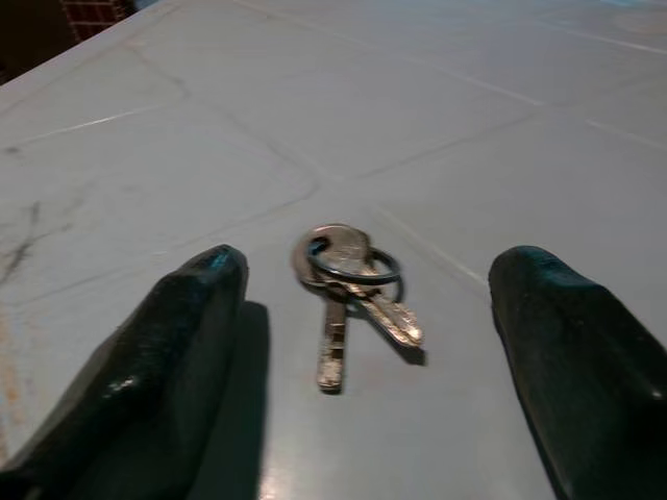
How far back from the lens is the keys seen at (344, 275) in inches?
roughly 4 inches
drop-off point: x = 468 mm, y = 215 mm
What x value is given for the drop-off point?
The x value for the drop-off point is 468 mm.
Camera-to-point (413, 82) range in inches?
roughly 9 inches
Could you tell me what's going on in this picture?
Two dark gripper fingers reach toward a pair of metal keys on a ring, lying on a pale, marked surface.
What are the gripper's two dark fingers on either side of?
A small bunch of keys
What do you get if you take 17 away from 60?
43
Which lies at the greater depth: point (608, 355) or point (184, 22)?
point (184, 22)
how far point (413, 82) from the keys seen at (344, 275)
Use inches.
roughly 6 inches
